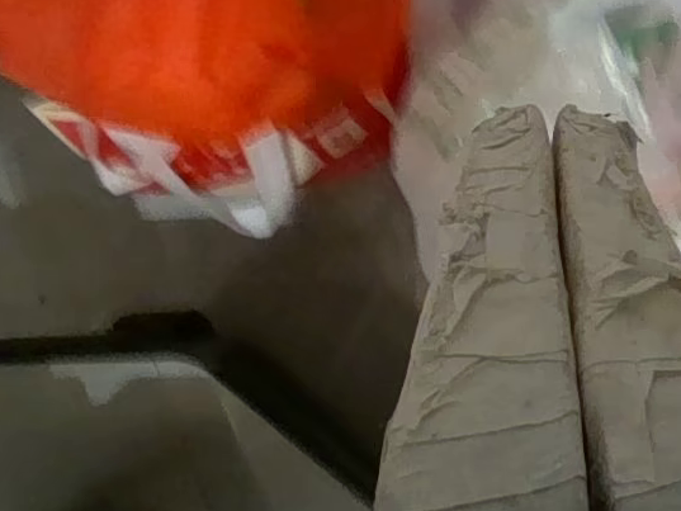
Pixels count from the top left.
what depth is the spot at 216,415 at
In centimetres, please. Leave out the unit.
50.6
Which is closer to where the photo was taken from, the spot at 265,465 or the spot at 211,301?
spot at 265,465
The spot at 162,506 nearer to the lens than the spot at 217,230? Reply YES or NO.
YES
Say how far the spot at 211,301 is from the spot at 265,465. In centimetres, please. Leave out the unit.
30.2
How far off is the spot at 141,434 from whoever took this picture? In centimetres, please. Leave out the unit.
52.1
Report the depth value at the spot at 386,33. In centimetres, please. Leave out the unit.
50.4
